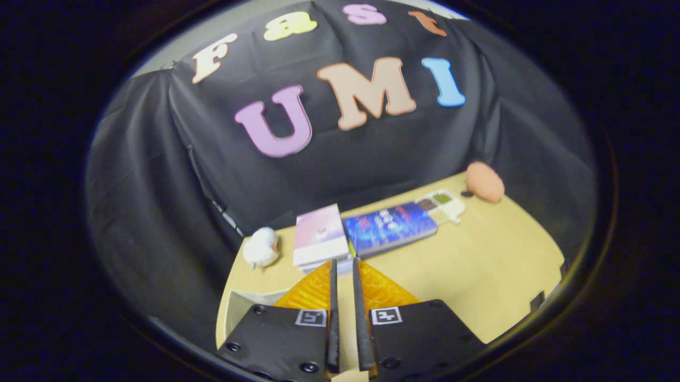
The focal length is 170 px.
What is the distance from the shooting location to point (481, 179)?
18.35 inches

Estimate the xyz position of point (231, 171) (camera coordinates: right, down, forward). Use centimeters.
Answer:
(-49.6, -13.3, 64.9)

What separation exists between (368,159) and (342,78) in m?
0.38

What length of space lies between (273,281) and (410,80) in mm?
931

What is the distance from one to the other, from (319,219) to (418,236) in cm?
29.4

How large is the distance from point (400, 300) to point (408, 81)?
0.73m

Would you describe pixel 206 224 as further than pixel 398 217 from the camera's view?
Yes

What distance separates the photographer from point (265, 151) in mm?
623

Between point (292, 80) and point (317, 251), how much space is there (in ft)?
2.10

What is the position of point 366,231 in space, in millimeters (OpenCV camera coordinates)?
(62, 104, 467)

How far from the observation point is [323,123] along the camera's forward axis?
1.902 ft

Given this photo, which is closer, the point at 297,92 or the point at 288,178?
the point at 297,92

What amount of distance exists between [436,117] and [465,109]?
18.3 cm

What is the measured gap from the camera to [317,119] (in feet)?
1.87

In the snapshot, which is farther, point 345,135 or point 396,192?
point 396,192

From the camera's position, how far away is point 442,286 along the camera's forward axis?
0.31 m

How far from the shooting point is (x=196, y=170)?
59.5 centimetres

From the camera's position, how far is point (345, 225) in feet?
1.66

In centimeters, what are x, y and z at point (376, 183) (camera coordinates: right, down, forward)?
(14.6, -7.5, 76.3)

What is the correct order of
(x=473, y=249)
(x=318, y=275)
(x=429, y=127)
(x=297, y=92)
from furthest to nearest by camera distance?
1. (x=429, y=127)
2. (x=297, y=92)
3. (x=473, y=249)
4. (x=318, y=275)

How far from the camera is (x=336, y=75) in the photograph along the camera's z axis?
461 mm

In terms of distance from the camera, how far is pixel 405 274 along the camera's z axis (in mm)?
375

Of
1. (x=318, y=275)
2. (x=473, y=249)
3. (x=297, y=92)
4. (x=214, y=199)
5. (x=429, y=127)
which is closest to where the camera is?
(x=318, y=275)
